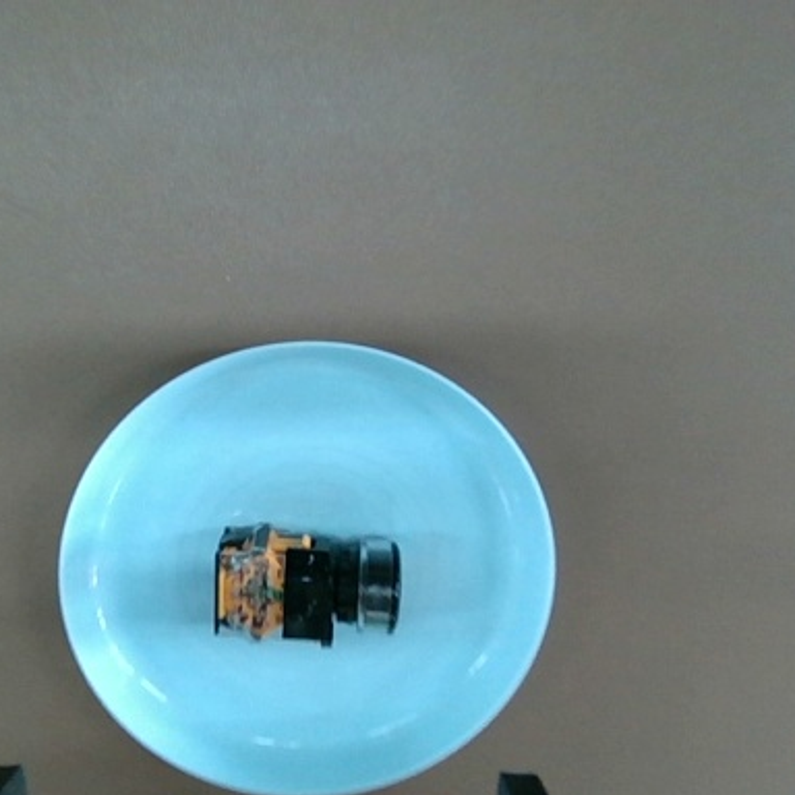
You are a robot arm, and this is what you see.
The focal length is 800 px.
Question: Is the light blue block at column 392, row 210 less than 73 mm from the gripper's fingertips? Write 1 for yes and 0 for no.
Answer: Can't see any light blue block.

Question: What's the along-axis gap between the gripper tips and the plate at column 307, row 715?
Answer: 162 mm.

